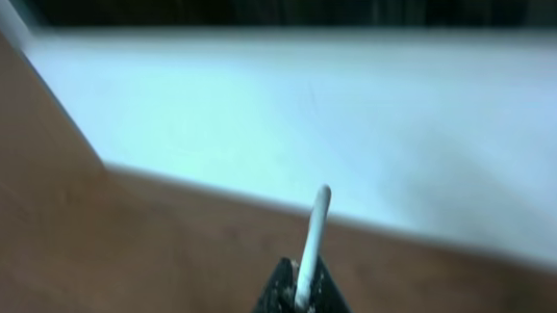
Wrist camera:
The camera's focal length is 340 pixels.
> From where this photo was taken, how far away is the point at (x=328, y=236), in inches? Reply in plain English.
27.7 in or so.
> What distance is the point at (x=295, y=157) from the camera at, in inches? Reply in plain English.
25.7 in or so.
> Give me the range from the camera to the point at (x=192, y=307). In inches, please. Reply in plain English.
Approximately 25.3 in.
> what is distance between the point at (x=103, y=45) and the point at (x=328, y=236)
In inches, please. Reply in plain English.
Approximately 23.8 in.
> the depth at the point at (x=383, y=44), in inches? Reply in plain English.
Depth: 18.3 in.
